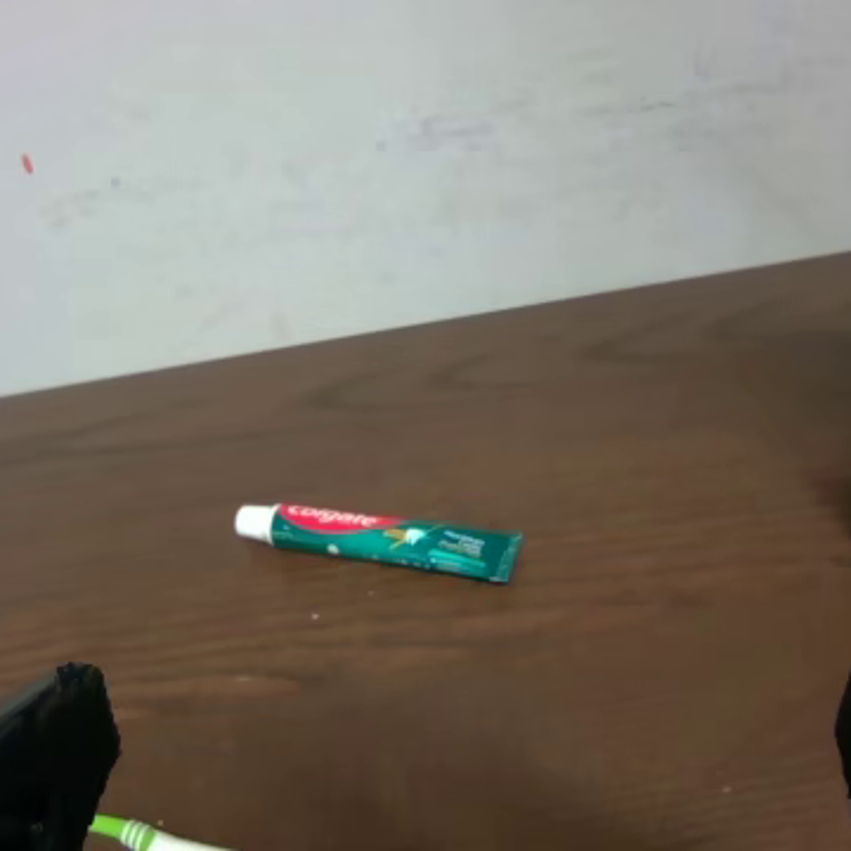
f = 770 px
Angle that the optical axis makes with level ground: 31°
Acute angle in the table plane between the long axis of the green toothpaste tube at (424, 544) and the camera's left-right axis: 15°
